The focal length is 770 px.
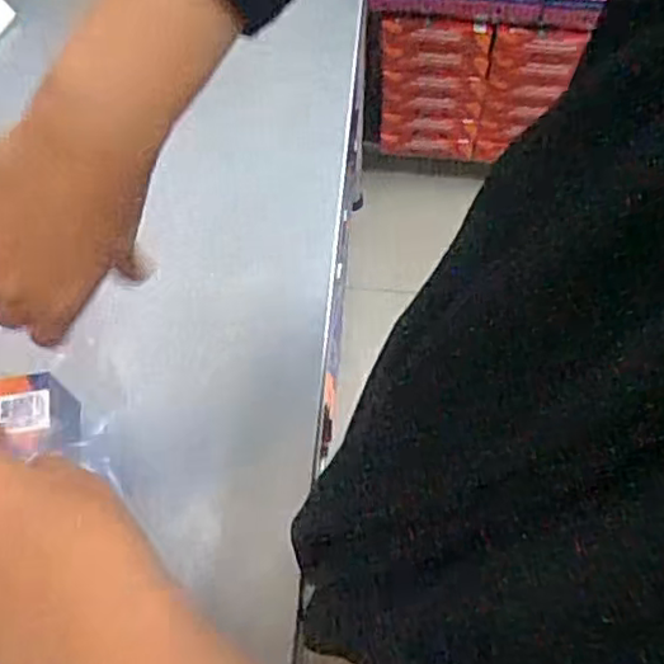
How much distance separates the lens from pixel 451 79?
52.65 inches

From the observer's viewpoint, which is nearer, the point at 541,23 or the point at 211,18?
the point at 211,18

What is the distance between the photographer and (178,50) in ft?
1.03

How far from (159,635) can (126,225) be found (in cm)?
17.1

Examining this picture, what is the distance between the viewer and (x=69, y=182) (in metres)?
0.32

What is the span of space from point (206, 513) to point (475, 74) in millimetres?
1052

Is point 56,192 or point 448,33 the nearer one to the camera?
point 56,192

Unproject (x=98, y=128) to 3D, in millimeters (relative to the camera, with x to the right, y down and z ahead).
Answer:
(-95, -83, 318)

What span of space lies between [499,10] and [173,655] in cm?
115.3

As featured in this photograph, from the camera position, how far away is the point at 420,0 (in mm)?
1167

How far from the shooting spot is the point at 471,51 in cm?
126.9

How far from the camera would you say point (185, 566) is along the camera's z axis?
472mm

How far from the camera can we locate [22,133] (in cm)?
30.7

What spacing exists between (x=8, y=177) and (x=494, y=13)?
105.4cm

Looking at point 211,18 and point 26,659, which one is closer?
point 26,659

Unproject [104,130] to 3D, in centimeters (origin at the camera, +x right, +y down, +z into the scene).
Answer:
(-9.3, -8.3, 32.0)

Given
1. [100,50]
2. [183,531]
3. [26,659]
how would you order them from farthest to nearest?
[183,531] > [100,50] > [26,659]

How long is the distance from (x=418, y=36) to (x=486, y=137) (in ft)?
0.99

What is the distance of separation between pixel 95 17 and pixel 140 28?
0.02 metres

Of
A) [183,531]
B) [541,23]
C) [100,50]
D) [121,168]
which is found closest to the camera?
[100,50]

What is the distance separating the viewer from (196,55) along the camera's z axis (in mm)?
321

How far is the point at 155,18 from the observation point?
11.91 inches

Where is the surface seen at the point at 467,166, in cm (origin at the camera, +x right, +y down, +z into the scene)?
(30.0, -36.5, 166.4)
